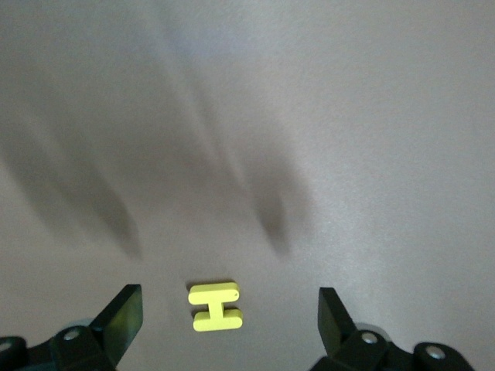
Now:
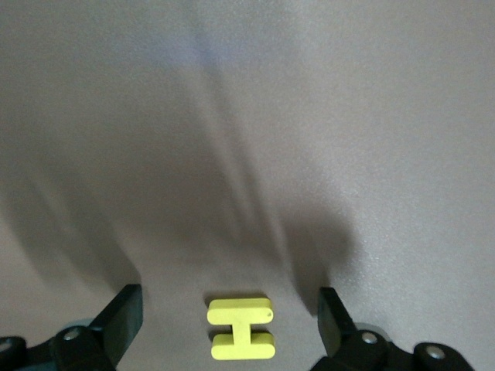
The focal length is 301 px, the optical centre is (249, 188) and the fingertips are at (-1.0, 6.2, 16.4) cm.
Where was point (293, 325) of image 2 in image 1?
[256, 301]
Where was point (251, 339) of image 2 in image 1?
[224, 314]
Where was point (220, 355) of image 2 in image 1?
[200, 327]
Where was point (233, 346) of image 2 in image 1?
[209, 320]
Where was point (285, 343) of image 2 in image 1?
[251, 316]
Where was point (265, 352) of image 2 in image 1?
[235, 323]
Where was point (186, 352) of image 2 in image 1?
[174, 327]
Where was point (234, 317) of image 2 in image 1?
[209, 298]
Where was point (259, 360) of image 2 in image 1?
[231, 330]
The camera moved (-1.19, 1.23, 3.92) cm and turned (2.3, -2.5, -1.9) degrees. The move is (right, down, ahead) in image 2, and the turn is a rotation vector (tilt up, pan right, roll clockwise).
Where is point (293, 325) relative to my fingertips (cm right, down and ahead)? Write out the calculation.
Match in image 1: (256, 301)
Lens distortion: small
Corrected for the turn = (256, 301) rotated by (-2.3, 2.5, 1.9) degrees = (265, 316)
Parallax in x = 265 - 293 = -28 px
Pixels from centre = 265 - 249 = 16 px
Depth = (focal length * move right - pixels from centre * move ahead) / parallax = (301 * (-1.19) - 16 * 3.92) / (-28) = (-358.19 - 62.72) / (-28) = -420.91 / (-28) = 15.0 cm
Right of the camera = (x - centre x) * depth / focal length = (293 - 249) * 15.0 / 301 = 2.2 cm
Down from the camera = (y - centre y) * depth / focal length = (325 - 188) * 15.0 / 301 = 6.8 cm
Offset = (right, down, depth) - fingertips = (2.2, 6.8, 15.0) - (-1.0, 6.2, 16.4) = (3.2, 0.6, -1.4) cm
Between the fingers? maybe
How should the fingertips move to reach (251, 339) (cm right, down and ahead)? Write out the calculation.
Match in image 1: (224, 314)
Lens distortion: small
Corrected for the turn = (224, 314) rotated by (-2.3, 2.5, 1.9) degrees = (232, 327)
Parallax in x = 232 - 251 = -19 px
Pixels from centre = 232 - 249 = -17 px
Depth = (focal length * move right - pixels from centre * move ahead) / parallax = (301 * (-1.19) - (-17) * 3.92) / (-19) = (-358.19 - (-66.64)) / (-19) = -291.55 / (-19) = 15.3 cm
Right of the camera = (x - centre x) * depth / focal length = (251 - 249) * 15.3 / 301 = 0.1 cm
Down from the camera = (y - centre y) * depth / focal length = (339 - 188) * 15.3 / 301 = 7.7 cm
Offset = (right, down, depth) - fingertips = (0.1, 7.7, 15.3) - (-1.0, 6.2, 16.4) = (1.1, 1.5, -1.1) cm
Between the fingers? maybe
